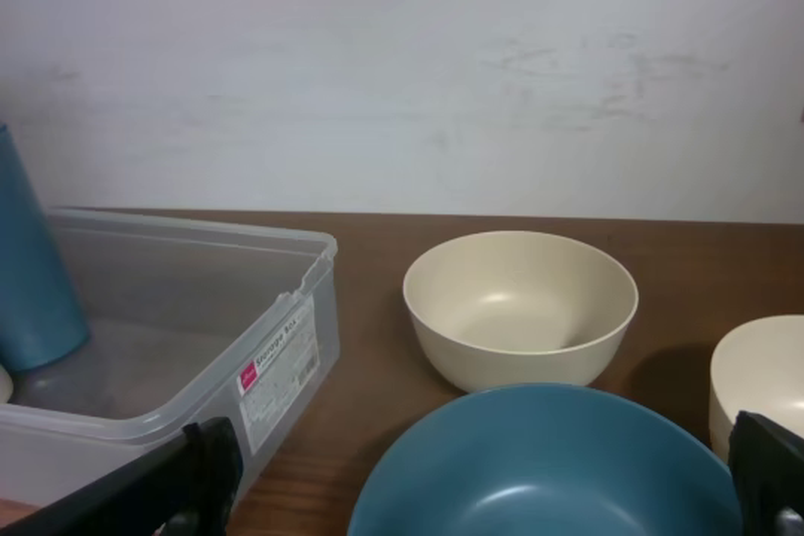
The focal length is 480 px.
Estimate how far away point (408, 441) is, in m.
0.23
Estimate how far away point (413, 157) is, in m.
0.61
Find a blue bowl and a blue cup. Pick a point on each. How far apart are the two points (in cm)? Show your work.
Blue bowl: at (547, 460), depth ≈ 26.4 cm
Blue cup: at (45, 329), depth ≈ 36.2 cm
Difference across the image ≈ 36.9 cm
Depth difference = 36.2 - 26.4 = 9.8 cm
Distance = sqrt(difference across the image^2 + depth difference^2) = sqrt(36.9^2 + 9.8^2) = 38.2 cm
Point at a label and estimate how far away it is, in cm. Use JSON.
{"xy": [273, 378], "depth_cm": 26.8}
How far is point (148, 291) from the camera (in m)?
0.38
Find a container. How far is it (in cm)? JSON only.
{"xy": [206, 295], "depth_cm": 37.9}
